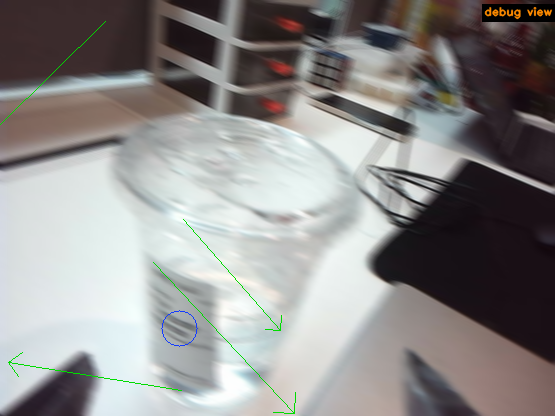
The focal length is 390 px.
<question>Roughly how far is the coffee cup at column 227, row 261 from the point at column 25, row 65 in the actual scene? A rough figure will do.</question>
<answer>0.43 m</answer>
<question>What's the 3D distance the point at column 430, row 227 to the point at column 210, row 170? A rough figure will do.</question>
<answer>0.29 m</answer>
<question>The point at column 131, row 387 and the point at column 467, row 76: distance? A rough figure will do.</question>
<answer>0.59 m</answer>
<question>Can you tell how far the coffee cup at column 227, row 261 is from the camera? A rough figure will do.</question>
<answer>0.13 m</answer>
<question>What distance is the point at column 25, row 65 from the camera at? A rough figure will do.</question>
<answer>0.43 m</answer>
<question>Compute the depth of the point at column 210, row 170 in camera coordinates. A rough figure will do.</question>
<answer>0.14 m</answer>
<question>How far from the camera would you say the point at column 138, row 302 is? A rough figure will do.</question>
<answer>0.24 m</answer>
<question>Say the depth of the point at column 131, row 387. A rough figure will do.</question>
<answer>0.20 m</answer>
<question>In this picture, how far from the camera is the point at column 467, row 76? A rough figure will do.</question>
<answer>0.58 m</answer>
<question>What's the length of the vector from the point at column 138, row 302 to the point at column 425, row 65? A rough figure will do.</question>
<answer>0.92 m</answer>
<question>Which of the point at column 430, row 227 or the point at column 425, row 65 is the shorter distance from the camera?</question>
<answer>the point at column 430, row 227</answer>
